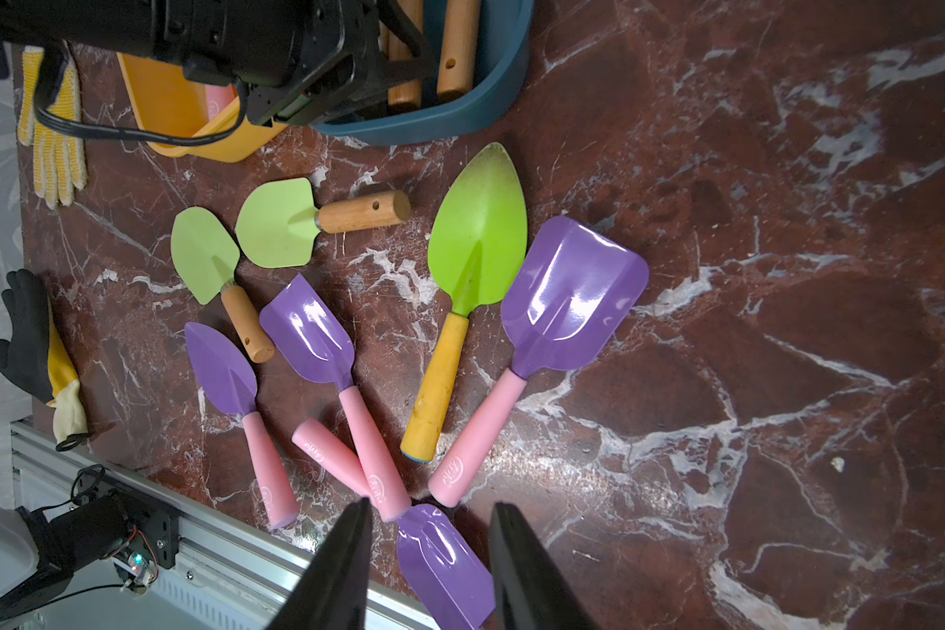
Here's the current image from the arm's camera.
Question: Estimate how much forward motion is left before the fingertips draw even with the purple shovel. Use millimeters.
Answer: 150

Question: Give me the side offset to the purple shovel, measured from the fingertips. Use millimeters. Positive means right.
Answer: +89

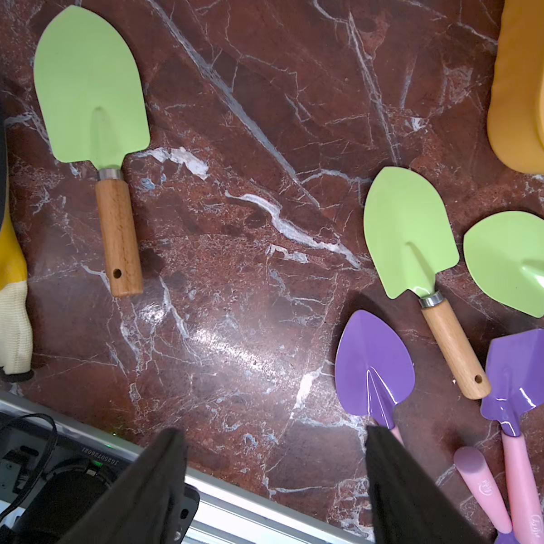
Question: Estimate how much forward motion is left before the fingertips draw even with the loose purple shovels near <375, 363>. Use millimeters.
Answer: 144

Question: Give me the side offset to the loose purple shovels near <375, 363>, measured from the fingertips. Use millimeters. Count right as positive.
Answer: +90

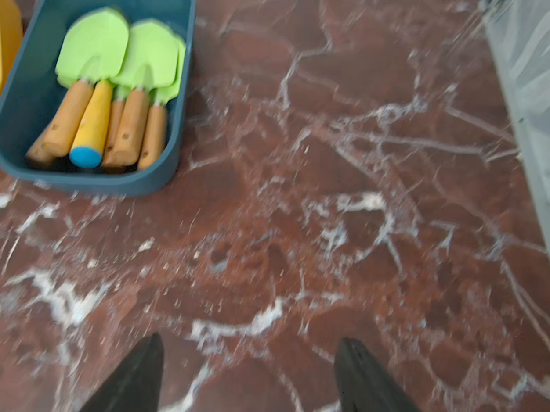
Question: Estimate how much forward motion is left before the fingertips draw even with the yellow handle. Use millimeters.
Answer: 215

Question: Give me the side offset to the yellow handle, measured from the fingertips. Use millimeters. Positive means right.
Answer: -151

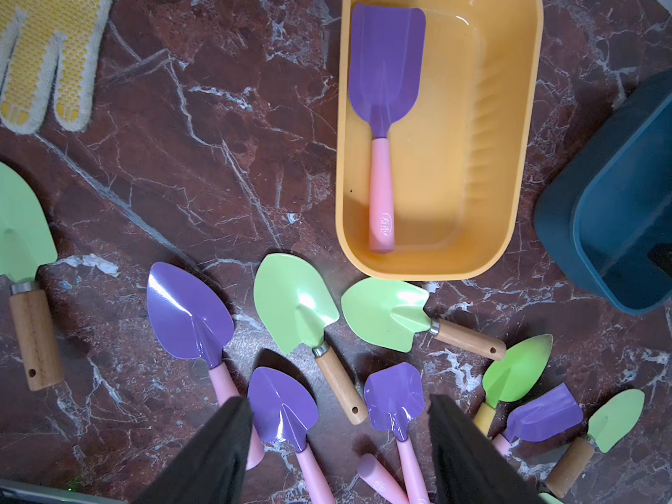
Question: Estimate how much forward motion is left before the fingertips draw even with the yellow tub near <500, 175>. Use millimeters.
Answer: 205

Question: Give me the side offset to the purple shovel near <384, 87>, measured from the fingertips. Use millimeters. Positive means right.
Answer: +44

